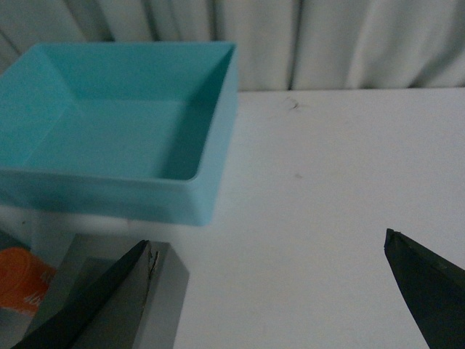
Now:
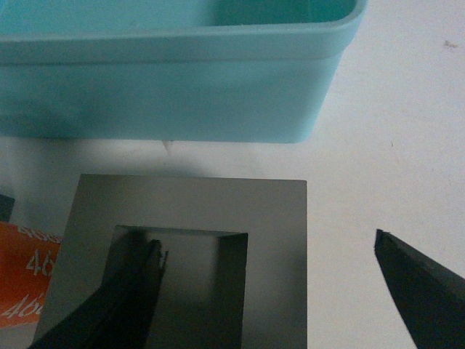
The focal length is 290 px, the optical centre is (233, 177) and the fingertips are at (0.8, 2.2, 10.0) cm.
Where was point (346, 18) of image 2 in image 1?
[190, 179]
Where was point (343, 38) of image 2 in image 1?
[192, 186]
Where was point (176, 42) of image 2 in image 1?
[117, 181]
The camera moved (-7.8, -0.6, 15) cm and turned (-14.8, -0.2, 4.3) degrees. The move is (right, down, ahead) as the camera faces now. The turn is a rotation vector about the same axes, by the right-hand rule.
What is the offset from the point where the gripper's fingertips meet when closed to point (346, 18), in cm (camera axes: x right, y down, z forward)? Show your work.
Match in image 1: (190, 179)
Lens distortion: small
With the camera's turn undone = (190, 179) rotated by (14.8, 0.2, -4.3) degrees = (187, 106)
Disparity in x = 187 - 346 = -159 px
Pixels from centre = 187 - 233 = -46 px
Depth = (focal length * move right - pixels from centre * move ahead) / disparity = (290 * (-7.8) - (-46) * 15) / (-159) = (-2262 - (-690)) / (-159) = -1572 / (-159) = 9.9 cm
Right of the camera = (x - centre x) * depth / focal length = (346 - 233) * 9.9 / 290 = 3.9 cm
Down from the camera = (y - centre y) * depth / focal length = (18 - 177) * 9.9 / 290 = -5.4 cm
From the fingertips = (right, down, depth) - fingertips = (3.9, -5.4, 9.9) - (0.8, 2.2, 10.0) = (3.1, -7.6, -0.1) cm
Between the fingers? no
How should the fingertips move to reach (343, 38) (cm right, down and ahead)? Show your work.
Match in image 1: (192, 186)
Lens distortion: small
With the camera's turn undone = (192, 186) rotated by (14.8, 0.2, -4.3) degrees = (190, 113)
Disparity in x = 190 - 343 = -153 px
Pixels from centre = 190 - 233 = -43 px
Depth = (focal length * move right - pixels from centre * move ahead) / disparity = (290 * (-7.8) - (-43) * 15) / (-153) = (-2262 - (-645)) / (-153) = -1617 / (-153) = 10.6 cm
Right of the camera = (x - centre x) * depth / focal length = (343 - 233) * 10.6 / 290 = 4.0 cm
Down from the camera = (y - centre y) * depth / focal length = (38 - 177) * 10.6 / 290 = -5.1 cm
From the fingertips = (right, down, depth) - fingertips = (4.0, -5.1, 10.6) - (0.8, 2.2, 10.0) = (3.2, -7.3, 0.6) cm
Between the fingers? no
